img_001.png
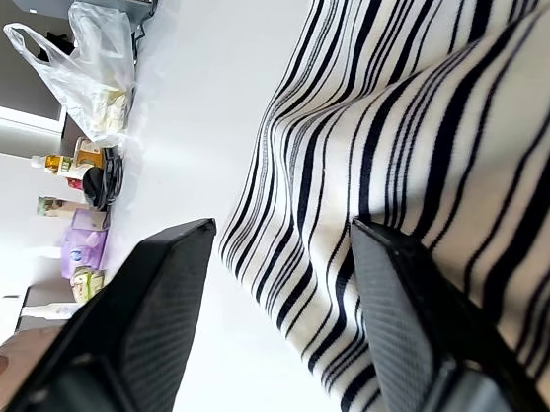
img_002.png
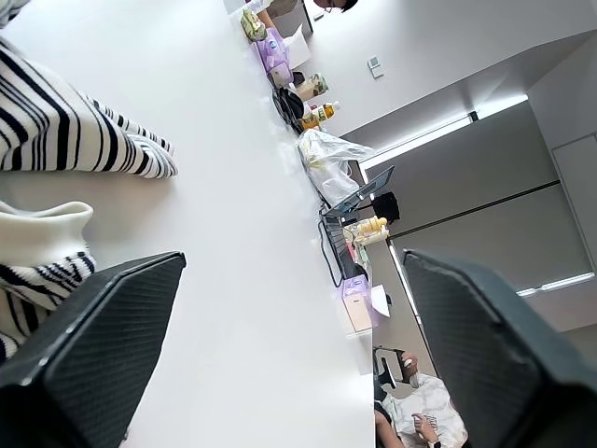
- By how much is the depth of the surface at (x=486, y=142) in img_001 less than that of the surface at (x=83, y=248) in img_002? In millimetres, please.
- 47 millimetres.
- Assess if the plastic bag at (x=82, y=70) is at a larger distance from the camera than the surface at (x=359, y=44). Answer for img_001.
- Yes.
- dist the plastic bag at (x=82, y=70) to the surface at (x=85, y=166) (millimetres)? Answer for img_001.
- 276 millimetres.
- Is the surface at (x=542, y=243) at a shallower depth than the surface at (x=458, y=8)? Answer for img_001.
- Yes.
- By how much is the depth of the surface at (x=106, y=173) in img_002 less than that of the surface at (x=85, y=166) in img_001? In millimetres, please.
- 621 millimetres.
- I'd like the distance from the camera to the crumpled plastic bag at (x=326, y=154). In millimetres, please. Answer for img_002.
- 874 millimetres.
